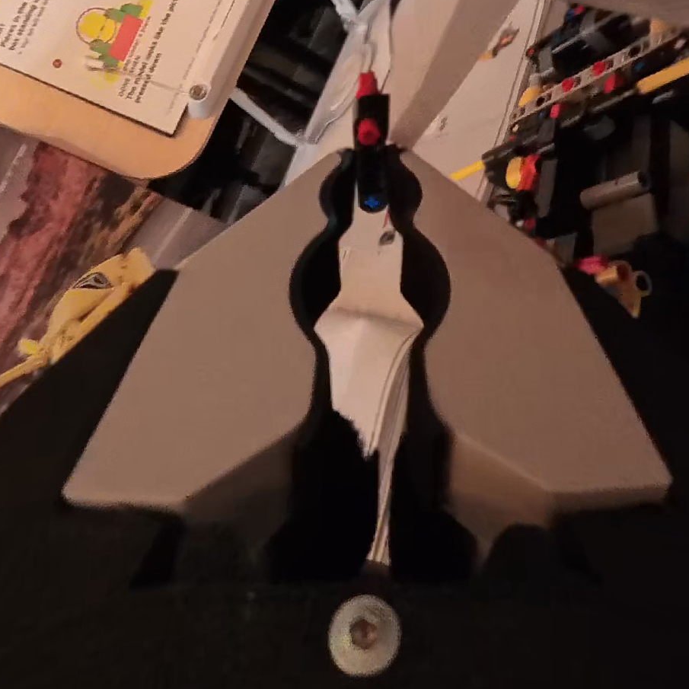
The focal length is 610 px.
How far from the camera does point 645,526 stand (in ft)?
0.215

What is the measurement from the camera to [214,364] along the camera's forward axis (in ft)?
0.270

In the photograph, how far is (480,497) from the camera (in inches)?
2.94

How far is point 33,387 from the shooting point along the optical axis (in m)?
0.081

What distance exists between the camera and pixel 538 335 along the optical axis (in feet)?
0.275
